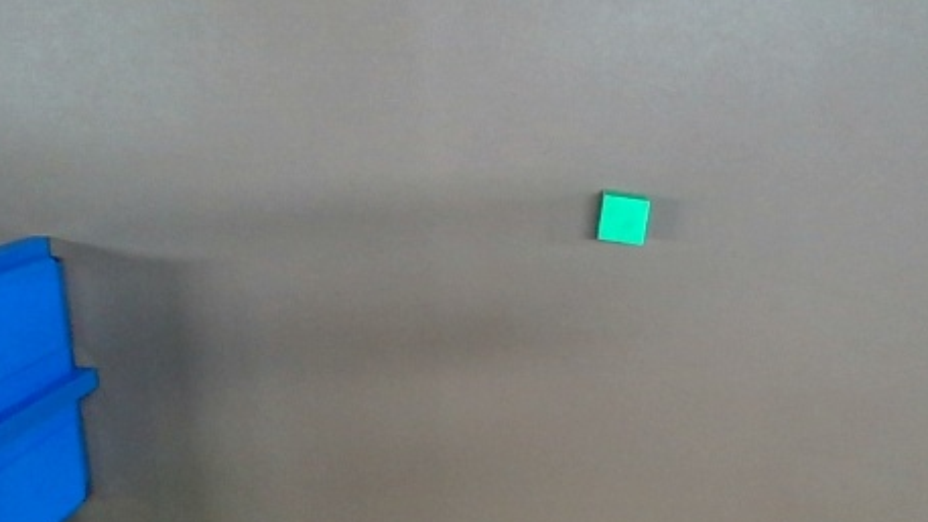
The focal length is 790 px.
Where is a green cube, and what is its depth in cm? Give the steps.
Location: (624, 212)
Endpoints: (600, 215), (648, 223)
Apparent size = √((648 - 600)² + (223 - 215)²) = 49 px
Physical size ≈ 3.7 cm
Distance from the camera = focal length × physical size / apparent size = 790 × 3.7 / 49 = 59.7 cm
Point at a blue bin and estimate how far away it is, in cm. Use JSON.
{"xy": [1, 466], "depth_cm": 57.6}
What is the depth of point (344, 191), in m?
0.643
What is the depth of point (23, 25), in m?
0.622
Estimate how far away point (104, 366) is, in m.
0.684
